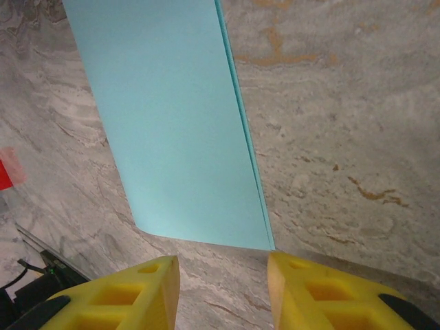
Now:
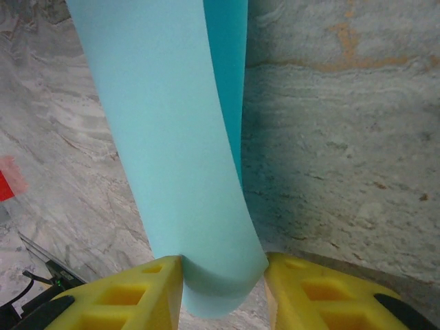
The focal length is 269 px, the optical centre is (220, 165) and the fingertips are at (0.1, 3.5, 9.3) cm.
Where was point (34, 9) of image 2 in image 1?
[37, 9]
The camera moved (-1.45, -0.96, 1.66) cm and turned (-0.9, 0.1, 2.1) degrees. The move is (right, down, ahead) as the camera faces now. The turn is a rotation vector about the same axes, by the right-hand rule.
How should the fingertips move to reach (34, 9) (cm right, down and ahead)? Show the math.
In image 1: (37, 9)
Lens distortion: small
With the camera's turn undone = (37, 9) rotated by (0.9, -0.1, -2.1) degrees = (29, 10)
Shift in x = 29 - 34 = -5 px, too small to triangulate
Depth by eye ≈ 14.4 cm
Right of the camera ≈ -10.1 cm
Down from the camera ≈ -8.4 cm
Offset = (right, down, depth) - fingertips = (-10.1, -8.4, 14.4) - (0.1, 3.5, 9.3) = (-10.2, -11.9, 5.1) cm
Between the fingers? no
